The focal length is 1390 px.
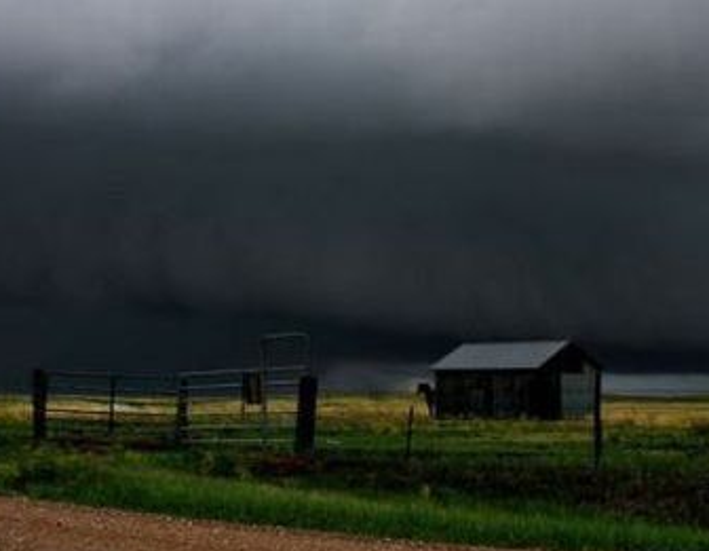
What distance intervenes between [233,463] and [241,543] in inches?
520

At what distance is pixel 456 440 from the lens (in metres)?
44.8

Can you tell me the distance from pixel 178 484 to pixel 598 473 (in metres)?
7.58

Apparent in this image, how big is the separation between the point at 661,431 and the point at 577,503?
33.2 m

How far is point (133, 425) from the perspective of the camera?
4198 centimetres

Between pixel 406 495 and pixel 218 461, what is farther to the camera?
pixel 218 461

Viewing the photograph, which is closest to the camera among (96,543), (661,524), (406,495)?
(96,543)

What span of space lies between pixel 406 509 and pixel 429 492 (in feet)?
10.9

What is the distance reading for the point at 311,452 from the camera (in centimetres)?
3190

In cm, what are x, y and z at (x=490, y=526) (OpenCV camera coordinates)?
(185, 342, 1937)

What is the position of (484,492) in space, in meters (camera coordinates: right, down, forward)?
(2.23, 3.76, 24.52)

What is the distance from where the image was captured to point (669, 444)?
43.5m

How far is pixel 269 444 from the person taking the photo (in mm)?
34830

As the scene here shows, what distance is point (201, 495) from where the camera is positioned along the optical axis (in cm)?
2256

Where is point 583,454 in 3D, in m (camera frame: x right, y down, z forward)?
(5.15, 4.04, 32.04)

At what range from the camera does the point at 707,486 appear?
78.7 feet

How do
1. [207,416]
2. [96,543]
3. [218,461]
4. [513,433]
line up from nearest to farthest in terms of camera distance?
1. [96,543]
2. [218,461]
3. [207,416]
4. [513,433]

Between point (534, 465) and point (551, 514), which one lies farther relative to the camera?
point (534, 465)

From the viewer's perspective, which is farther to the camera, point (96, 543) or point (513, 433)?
point (513, 433)

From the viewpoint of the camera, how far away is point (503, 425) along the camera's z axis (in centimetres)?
6567

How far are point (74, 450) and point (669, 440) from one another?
20979 millimetres

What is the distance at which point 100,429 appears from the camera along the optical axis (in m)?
42.7

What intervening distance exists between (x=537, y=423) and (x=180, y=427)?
125ft
